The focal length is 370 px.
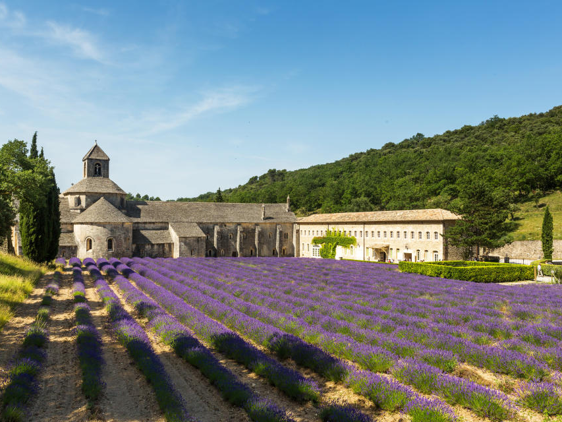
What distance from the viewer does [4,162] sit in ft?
69.7

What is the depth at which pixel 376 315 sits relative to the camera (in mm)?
12817

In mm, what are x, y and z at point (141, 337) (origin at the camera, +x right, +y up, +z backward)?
(-3725, -3385, -9877)

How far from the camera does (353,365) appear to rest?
8.19 m

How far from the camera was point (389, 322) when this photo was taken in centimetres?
1155

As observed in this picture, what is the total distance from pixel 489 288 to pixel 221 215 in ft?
112

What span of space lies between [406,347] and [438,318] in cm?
409

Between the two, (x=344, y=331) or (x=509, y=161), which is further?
(x=509, y=161)

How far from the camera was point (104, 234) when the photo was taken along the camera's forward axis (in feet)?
122

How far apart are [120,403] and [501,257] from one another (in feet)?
150

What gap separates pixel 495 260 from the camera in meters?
34.3

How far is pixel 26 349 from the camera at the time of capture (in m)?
8.70

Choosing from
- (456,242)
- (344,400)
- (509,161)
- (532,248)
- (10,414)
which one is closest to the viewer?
(10,414)

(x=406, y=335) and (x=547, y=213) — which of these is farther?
(x=547, y=213)

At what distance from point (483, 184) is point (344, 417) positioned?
31.6 metres

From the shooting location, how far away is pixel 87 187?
41.0 meters

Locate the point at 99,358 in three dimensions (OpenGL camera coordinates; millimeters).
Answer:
(-4174, -3382, -8502)

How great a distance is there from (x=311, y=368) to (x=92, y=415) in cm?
444

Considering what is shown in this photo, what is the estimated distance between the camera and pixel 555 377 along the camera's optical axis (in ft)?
24.5

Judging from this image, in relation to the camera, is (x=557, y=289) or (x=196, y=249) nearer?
(x=557, y=289)

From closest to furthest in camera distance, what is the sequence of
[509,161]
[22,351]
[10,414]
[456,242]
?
[10,414]
[22,351]
[456,242]
[509,161]

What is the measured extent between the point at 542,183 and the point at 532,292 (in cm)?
5243

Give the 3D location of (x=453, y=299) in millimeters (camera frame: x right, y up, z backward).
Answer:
(7471, -3812, -16024)
